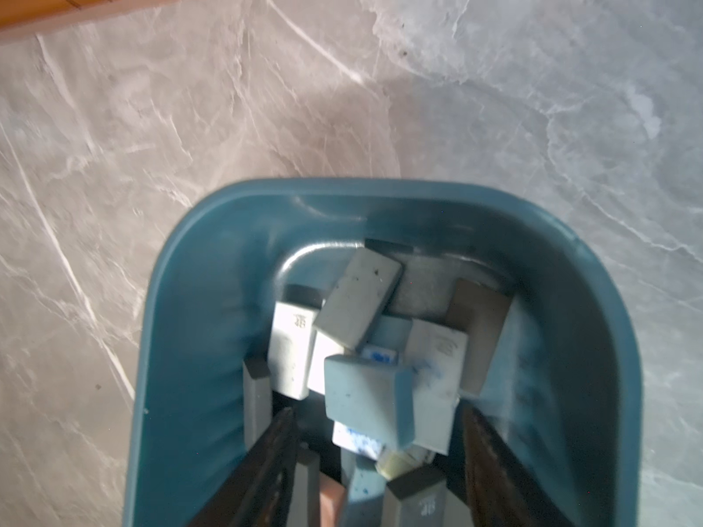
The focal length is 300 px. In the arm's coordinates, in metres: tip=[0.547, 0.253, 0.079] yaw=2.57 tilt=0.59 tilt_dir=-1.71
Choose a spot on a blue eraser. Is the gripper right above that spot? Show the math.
Blue eraser: at (367, 387)
Going straight down, the gripper lands at: (394, 403)
Gap right in the image ≈ -0.012 m
Gap up in the image ≈ 0.003 m
Image right, in the arm's axes = (cos(yaw), sin(yaw)) = (cos(2.57), sin(2.57)) = (-0.841, 0.541)
Image up, in the arm's axes = (-sin(yaw), cos(yaw)) = (-0.541, -0.841)
Move = gap right · image right + gap up · image up = -0.012 · (-0.841, 0.541) + 0.003 · (-0.541, -0.841) = (0.008, -0.009) m
New position = tip + move = (0.547, 0.253) + (0.008, -0.009) = (0.555, 0.244) m
Distance to move = √(0.008² + (-0.009)²) = 0.012 m
Lined up (within 0.02 m)? 0.012 < 0.02, so yes
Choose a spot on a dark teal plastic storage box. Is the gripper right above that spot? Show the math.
Dark teal plastic storage box: at (267, 235)
Going straight down, the gripper lands at: (394, 403)
Gap right in the image ≈ -0.064 m
Gap up in the image ≈ 0.062 m
Image right, in the arm's axes = (cos(yaw), sin(yaw)) = (cos(2.57), sin(2.57)) = (-0.841, 0.541)
Image up, in the arm's axes = (-sin(yaw), cos(yaw)) = (-0.541, -0.841)
Move = gap right · image right + gap up · image up = -0.064 · (-0.841, 0.541) + 0.062 · (-0.541, -0.841) = (0.020, -0.087) m
New position = tip + move = (0.547, 0.253) + (0.020, -0.087) = (0.567, 0.166) m
Distance to move = √(0.020² + (-0.087)²) = 0.089 m
Lined up (within 0.02 m)? 0.089 ≥ 0.02, so no
